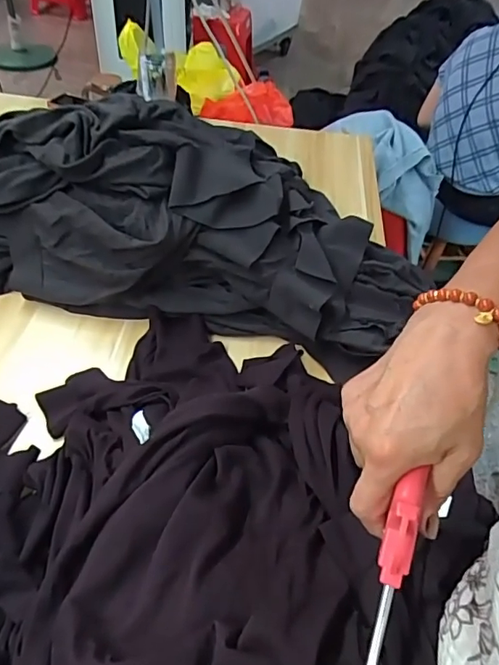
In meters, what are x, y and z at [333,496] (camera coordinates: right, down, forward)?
(0.078, 0.152, 0.467)

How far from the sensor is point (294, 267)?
2.350ft

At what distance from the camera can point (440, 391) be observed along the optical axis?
0.966 feet

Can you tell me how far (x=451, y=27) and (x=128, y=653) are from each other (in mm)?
2573

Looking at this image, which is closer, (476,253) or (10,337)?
(476,253)

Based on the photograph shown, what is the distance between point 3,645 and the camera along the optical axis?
43.8cm

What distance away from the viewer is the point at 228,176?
719 mm

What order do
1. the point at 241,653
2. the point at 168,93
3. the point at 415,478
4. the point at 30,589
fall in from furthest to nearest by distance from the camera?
the point at 168,93 > the point at 30,589 > the point at 241,653 > the point at 415,478

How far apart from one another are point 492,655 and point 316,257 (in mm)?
517

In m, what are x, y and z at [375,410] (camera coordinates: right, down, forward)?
(0.077, 0.048, 0.308)

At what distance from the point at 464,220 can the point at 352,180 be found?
2.099ft

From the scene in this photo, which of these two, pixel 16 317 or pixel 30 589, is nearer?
pixel 30 589

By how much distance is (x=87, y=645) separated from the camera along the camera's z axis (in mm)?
353

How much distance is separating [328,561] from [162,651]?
5.92 inches

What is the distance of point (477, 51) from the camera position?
1.556 metres

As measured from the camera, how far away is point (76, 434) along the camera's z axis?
0.543m

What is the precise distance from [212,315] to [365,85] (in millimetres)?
1720

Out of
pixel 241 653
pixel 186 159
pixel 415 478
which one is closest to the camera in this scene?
pixel 415 478

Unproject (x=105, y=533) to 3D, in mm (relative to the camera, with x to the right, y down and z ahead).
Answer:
(-116, 162, 402)

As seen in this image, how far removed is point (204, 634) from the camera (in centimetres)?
34.9

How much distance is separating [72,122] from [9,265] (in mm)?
228

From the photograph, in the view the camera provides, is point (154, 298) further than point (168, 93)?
No

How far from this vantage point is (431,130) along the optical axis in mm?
1699
